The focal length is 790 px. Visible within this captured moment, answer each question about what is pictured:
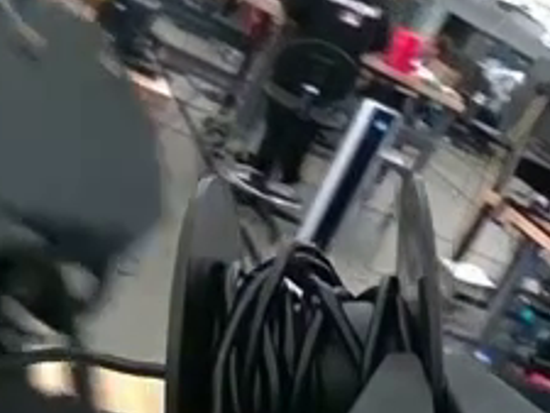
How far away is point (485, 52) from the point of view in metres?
4.903

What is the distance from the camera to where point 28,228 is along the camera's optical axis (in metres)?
0.218

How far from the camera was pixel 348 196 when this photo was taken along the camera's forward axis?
342.2 centimetres

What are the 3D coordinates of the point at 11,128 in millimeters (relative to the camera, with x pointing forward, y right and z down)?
(214, -67, -20)

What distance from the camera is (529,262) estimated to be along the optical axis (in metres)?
3.537

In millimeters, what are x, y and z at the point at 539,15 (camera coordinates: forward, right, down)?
(4837, 1648, -1180)

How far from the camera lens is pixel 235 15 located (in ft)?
15.111

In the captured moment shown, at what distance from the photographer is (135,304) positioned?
2.897 metres

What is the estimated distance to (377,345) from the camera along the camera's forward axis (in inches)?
4.79

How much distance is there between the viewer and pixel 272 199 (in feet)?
13.439

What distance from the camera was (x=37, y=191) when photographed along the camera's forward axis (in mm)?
214
